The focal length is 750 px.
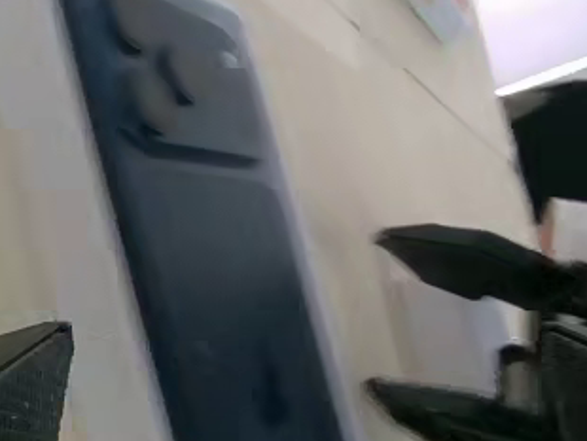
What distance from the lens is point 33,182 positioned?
164 mm

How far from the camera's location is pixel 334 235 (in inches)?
12.80

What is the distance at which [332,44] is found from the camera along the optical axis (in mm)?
411

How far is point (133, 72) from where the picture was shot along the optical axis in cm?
17.9

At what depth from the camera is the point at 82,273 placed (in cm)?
15.7

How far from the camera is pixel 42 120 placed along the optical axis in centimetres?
16.3

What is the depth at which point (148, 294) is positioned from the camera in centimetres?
15.8

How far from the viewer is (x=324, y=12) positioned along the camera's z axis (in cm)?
41.8

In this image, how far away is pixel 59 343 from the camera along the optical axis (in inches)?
3.69
